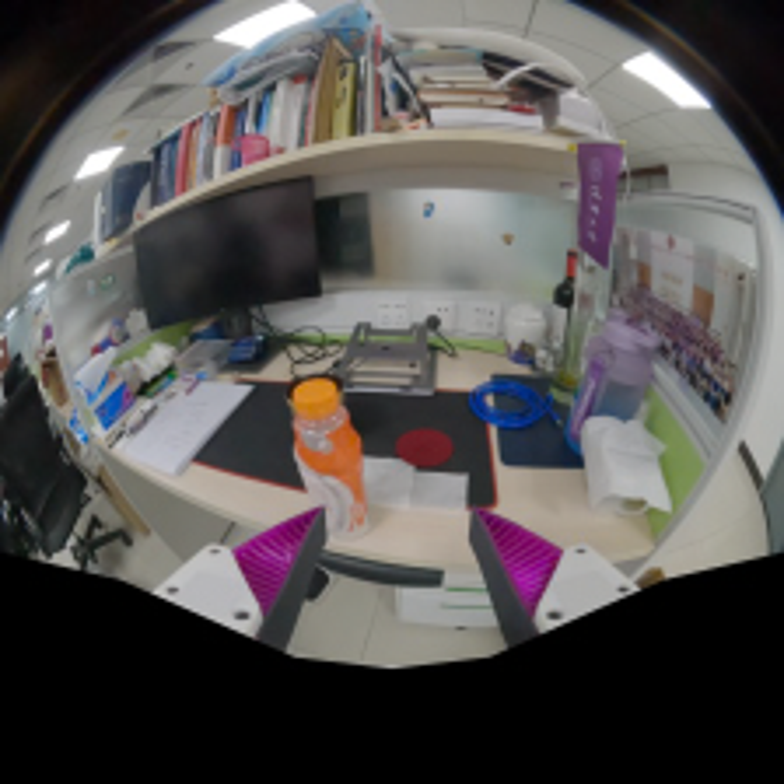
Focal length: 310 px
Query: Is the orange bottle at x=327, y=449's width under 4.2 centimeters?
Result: No.
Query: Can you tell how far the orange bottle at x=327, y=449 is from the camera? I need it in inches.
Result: 10.6
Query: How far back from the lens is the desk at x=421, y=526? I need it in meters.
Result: 0.361
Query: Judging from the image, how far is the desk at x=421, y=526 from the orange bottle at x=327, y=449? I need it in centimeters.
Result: 17.8
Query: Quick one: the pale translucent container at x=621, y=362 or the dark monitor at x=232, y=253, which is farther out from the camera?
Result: dark monitor
